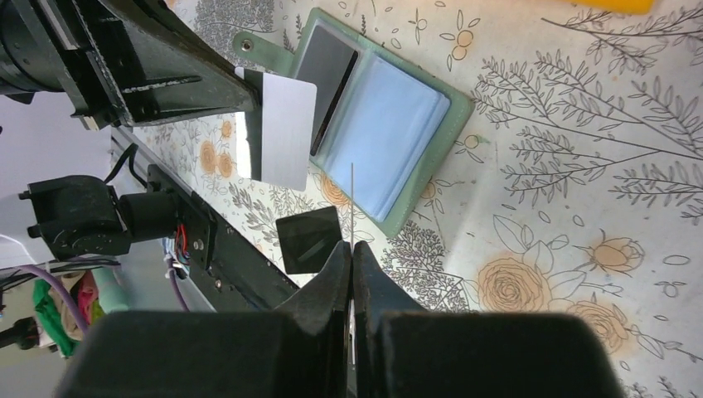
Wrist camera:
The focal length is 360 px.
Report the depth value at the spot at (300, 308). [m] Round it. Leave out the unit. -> 0.08
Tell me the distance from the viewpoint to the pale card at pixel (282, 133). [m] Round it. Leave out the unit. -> 0.24
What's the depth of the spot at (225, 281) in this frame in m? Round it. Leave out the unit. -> 0.42
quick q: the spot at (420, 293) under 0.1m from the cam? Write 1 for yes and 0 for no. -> 0
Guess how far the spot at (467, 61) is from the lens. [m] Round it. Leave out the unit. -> 0.20
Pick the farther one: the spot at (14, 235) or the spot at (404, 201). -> spot at (14, 235)
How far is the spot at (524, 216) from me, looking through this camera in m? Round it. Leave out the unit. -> 0.19
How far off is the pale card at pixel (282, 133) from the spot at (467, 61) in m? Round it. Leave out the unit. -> 0.13
